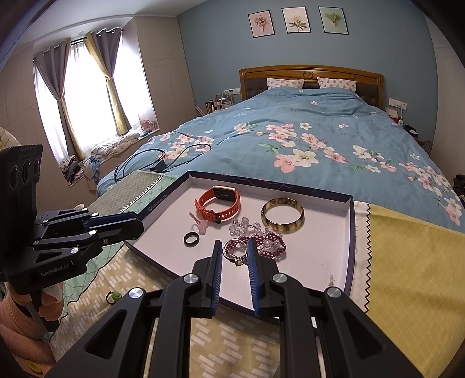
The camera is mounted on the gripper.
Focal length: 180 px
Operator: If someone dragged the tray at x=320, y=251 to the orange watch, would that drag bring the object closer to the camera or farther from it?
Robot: farther
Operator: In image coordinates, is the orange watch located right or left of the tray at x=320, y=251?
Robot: left
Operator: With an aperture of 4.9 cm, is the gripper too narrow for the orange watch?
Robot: Yes.
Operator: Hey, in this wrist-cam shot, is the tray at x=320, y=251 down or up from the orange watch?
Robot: down
